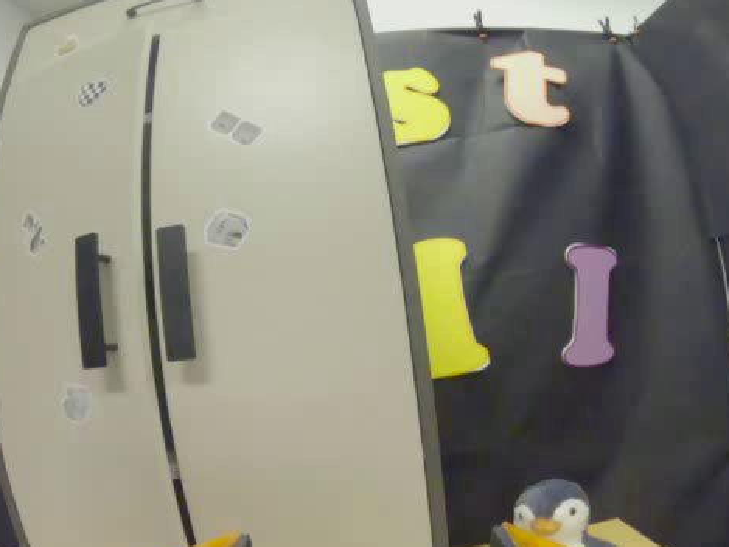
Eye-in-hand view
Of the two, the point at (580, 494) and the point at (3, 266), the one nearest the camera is the point at (3, 266).
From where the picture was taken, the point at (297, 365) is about 46.1 cm away.
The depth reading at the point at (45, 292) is 47.8 cm.
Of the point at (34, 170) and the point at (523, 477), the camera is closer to the point at (34, 170).
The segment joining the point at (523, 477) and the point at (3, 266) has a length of 106.0 cm.
